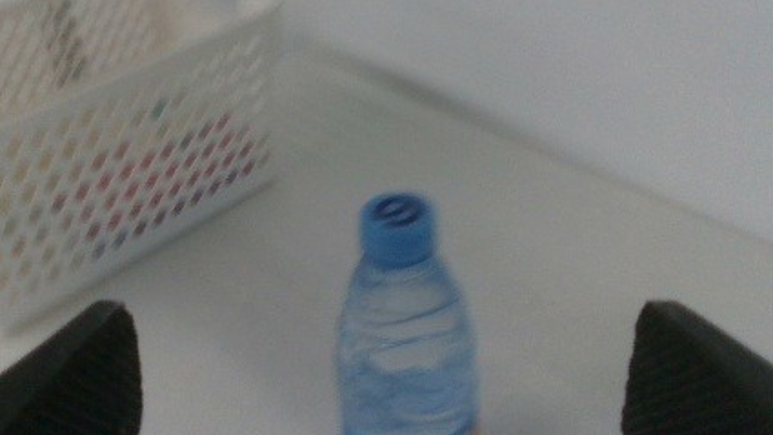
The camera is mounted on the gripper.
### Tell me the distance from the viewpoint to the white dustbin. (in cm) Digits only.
49.0

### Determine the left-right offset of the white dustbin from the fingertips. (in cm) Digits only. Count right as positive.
-16.9

